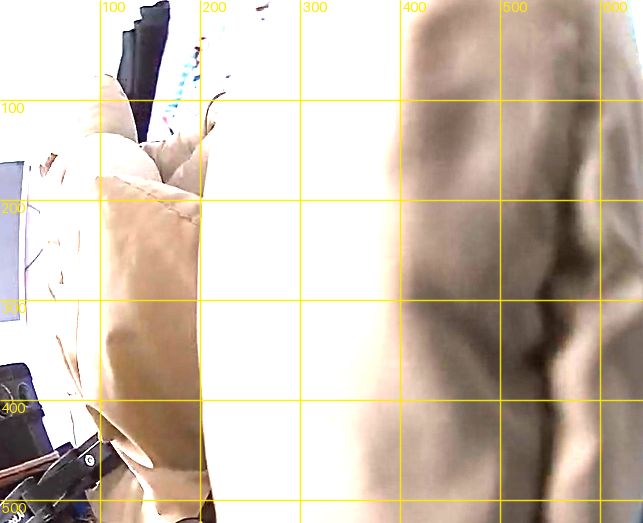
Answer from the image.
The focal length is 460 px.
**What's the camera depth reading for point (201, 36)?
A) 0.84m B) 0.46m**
B) 0.46m

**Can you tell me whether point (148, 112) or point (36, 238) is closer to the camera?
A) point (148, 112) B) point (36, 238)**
A) point (148, 112)

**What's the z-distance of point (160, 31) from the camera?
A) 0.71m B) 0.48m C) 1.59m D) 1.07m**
A) 0.71m

